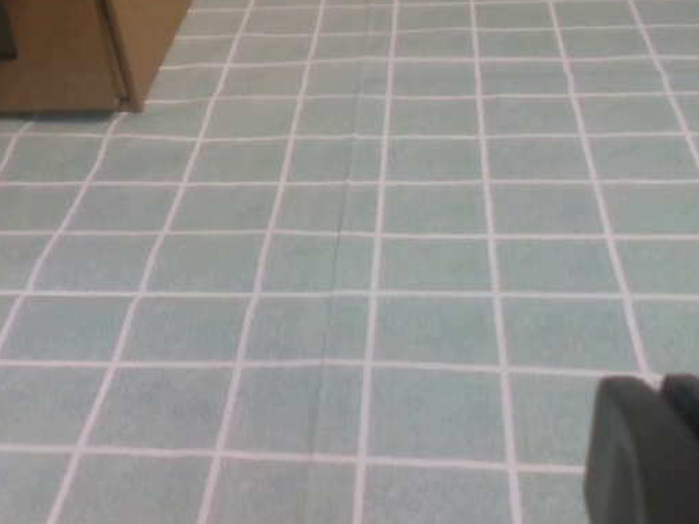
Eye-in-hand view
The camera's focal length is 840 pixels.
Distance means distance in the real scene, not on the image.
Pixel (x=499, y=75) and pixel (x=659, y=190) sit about 12.4 cm from each other.
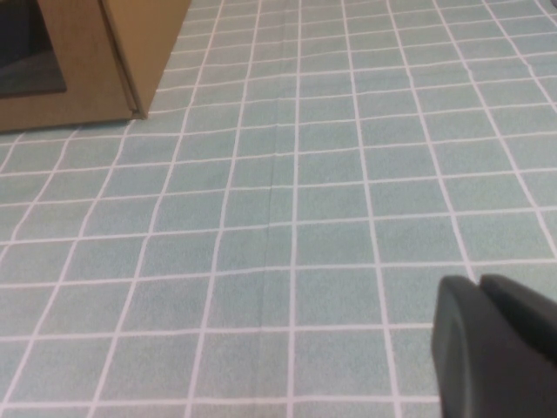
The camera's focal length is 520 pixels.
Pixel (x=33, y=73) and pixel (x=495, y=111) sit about 35.9 cm from each other.
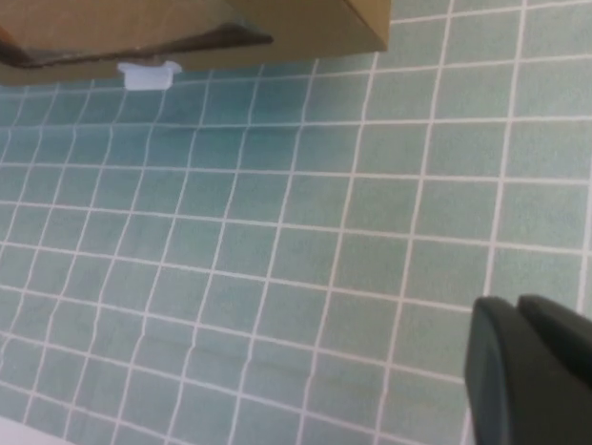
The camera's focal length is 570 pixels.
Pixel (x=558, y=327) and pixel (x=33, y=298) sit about 48.4 cm from each other.
